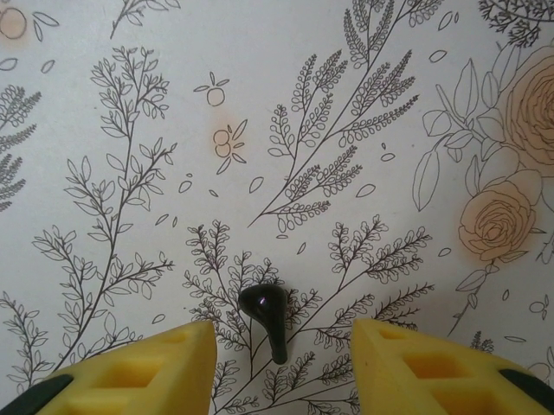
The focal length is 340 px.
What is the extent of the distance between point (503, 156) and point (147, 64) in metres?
0.120

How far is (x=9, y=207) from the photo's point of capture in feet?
0.370

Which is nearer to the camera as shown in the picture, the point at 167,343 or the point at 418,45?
the point at 167,343

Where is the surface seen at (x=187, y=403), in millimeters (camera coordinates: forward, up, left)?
(68, -40, 19)

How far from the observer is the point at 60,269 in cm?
11.8

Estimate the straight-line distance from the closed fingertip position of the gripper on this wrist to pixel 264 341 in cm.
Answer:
3.6

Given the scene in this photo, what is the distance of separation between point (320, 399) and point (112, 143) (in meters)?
0.121

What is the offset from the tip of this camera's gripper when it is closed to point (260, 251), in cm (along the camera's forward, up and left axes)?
(2.5, 2.0, 0.8)

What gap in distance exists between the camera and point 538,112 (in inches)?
4.33

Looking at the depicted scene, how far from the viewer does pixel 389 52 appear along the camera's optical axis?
0.105 meters

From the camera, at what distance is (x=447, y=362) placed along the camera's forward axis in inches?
2.75

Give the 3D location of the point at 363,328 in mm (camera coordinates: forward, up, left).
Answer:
(82, -29, -20)

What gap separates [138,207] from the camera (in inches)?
4.48

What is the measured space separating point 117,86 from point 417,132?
0.098m

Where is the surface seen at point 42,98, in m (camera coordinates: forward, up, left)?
(0.106, 0.035, 0.075)

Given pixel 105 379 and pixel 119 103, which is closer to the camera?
pixel 105 379

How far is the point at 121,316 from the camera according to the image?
0.122 m

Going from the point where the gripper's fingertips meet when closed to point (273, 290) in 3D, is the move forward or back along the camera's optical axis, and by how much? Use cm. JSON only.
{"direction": "forward", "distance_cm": 2.1}

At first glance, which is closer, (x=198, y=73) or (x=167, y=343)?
(x=167, y=343)

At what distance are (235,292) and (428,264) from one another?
7.0 centimetres

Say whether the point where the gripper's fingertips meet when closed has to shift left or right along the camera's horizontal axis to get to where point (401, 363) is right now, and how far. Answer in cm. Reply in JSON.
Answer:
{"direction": "right", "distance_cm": 2.3}

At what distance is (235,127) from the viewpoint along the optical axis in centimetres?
10.9

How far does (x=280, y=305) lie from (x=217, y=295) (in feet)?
0.078

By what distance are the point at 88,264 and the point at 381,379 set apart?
102mm

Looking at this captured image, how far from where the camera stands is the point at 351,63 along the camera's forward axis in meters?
0.106
